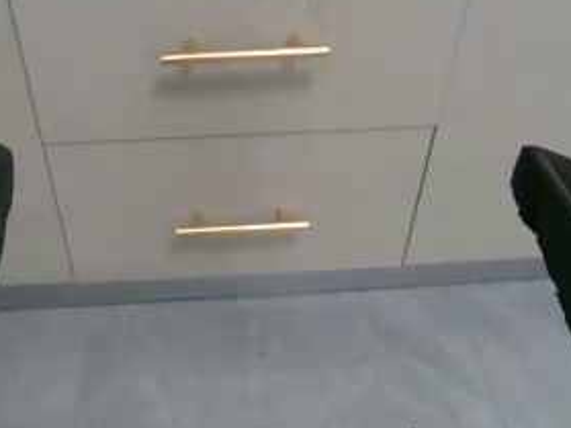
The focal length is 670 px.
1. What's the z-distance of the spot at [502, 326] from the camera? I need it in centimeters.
Maybe 86.9 centimeters.
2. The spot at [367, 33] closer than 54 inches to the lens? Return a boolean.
True
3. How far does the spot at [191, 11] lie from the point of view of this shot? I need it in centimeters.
Around 55.1 centimeters.
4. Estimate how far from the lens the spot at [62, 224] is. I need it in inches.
Its depth is about 27.7 inches.
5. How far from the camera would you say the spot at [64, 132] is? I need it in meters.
Its depth is about 0.618 meters.
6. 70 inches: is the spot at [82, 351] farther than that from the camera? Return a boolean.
False
